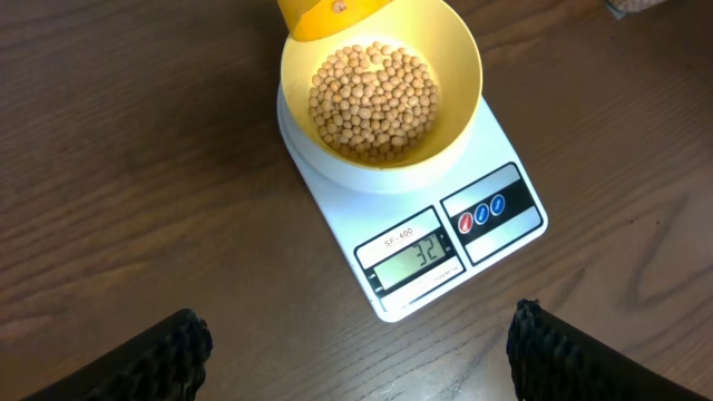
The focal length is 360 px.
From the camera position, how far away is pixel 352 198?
260mm

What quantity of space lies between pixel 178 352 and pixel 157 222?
0.708 ft

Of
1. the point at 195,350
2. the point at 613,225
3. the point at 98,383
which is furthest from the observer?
the point at 613,225

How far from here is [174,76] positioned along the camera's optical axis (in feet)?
0.937

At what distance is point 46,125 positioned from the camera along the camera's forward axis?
0.272 m

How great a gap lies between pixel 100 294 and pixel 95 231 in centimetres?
4.6

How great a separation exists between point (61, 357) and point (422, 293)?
0.257 metres

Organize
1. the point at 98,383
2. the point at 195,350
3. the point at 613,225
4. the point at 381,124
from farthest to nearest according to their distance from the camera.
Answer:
the point at 613,225, the point at 381,124, the point at 195,350, the point at 98,383

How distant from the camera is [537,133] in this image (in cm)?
30.5

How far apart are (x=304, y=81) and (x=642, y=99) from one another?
0.980 ft

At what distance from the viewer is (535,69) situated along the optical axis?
12.33 inches

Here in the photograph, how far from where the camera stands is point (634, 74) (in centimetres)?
32.1

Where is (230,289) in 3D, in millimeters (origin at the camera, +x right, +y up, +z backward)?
(-96, -65, -266)

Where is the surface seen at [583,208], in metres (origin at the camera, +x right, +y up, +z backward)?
(0.186, -0.006, -0.298)

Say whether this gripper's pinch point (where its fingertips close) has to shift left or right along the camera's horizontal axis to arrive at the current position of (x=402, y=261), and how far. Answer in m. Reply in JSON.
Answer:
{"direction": "right", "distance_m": 0.032}

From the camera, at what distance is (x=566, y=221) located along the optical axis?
29.6 cm

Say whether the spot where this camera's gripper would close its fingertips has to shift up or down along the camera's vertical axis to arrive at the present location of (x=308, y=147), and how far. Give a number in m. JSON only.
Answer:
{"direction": "up", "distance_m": 0.066}

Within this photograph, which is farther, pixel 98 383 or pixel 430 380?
pixel 430 380

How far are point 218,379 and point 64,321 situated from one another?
0.117 m

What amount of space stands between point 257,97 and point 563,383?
0.275 meters

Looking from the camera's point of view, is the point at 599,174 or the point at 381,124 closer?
the point at 381,124

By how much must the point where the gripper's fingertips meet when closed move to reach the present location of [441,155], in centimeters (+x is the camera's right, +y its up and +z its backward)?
(4.8, 6.0, -11.2)

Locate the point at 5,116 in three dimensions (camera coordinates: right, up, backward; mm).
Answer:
(-268, 64, -270)

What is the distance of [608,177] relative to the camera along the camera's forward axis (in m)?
0.305

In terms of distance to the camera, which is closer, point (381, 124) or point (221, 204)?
point (381, 124)

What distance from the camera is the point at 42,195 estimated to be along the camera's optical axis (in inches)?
10.41

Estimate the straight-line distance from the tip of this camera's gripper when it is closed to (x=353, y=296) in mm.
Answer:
182
